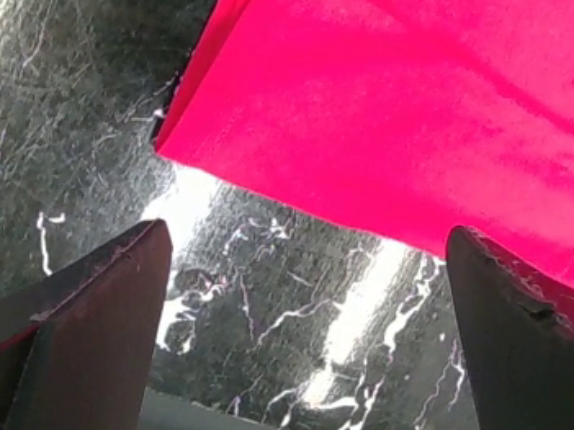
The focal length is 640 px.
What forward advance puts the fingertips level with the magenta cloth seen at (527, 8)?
18.0 centimetres forward.
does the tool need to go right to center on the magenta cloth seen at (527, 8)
Yes
